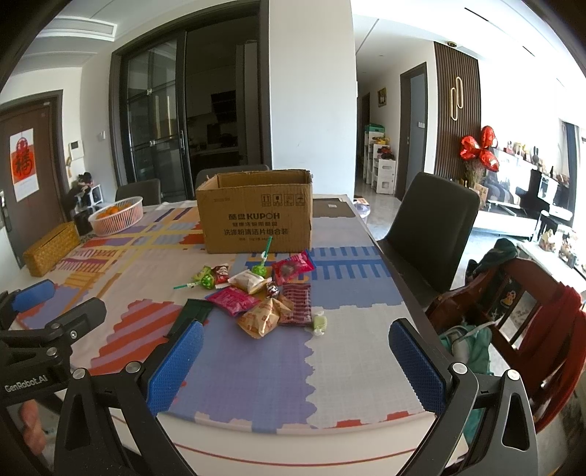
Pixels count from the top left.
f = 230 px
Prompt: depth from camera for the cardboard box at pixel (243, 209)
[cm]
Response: 42.6 cm

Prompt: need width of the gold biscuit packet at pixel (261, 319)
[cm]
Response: 3.8 cm

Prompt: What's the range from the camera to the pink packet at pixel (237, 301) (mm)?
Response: 327 mm

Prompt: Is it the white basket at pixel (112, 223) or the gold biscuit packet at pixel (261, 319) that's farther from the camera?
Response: the white basket

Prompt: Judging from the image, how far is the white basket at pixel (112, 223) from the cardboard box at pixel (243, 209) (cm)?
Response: 58.7 cm

